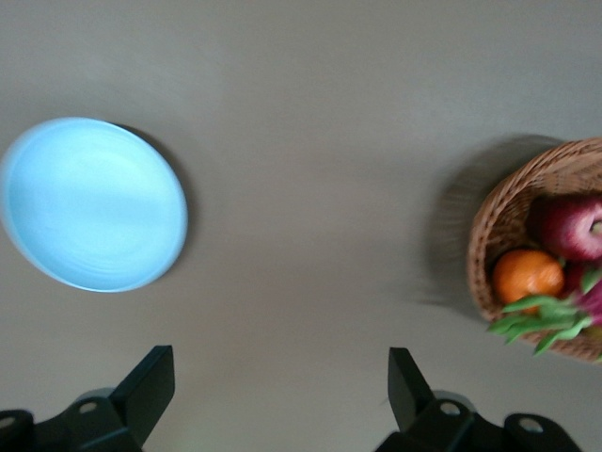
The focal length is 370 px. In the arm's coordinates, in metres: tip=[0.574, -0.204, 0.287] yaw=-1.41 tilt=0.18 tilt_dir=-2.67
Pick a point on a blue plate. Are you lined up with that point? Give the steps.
Blue plate: pixel (92, 202)
Spot straight below the gripper: (282, 221)
Offset right in the picture ≈ -0.219 m
Offset up in the picture ≈ 0.030 m
Picture right, in the arm's axes = (cos(yaw), sin(yaw)) = (cos(-1.41), sin(-1.41)) = (0.160, -0.987)
Picture up, in the arm's axes = (-sin(yaw), cos(yaw)) = (0.987, 0.160)
Move = offset right × picture right + offset up × picture up = -0.219 × (0.160, -0.987) + 0.030 × (0.987, 0.160) = (-0.005, 0.221) m
Target = tip + move = (0.574, -0.204) + (-0.005, 0.221) = (0.569, 0.017) m
Distance to move = √((-0.005)² + 0.221²) = 0.221 m
Lined up (within 0.02 m)? 0.221 ≥ 0.02, so no
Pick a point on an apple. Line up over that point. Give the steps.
Apple: pixel (576, 226)
Spot straight below the gripper: (282, 221)
Offset right in the picture ≈ 0.295 m
Offset up in the picture ≈ 0.008 m
Picture right, in the arm's axes = (cos(yaw), sin(yaw)) = (cos(-1.41), sin(-1.41)) = (0.160, -0.987)
Picture up, in the arm's axes = (-sin(yaw), cos(yaw)) = (0.987, 0.160)
Move = offset right × picture right + offset up × picture up = 0.295 × (0.160, -0.987) + 0.008 × (0.987, 0.160) = (0.055, -0.290) m
Target = tip + move = (0.574, -0.204) + (0.055, -0.290) = (0.629, -0.494) m
Distance to move = √(0.055² + (-0.290)²) = 0.295 m
Lined up already (within 0.02 m)? 0.295 ≥ 0.02, so no
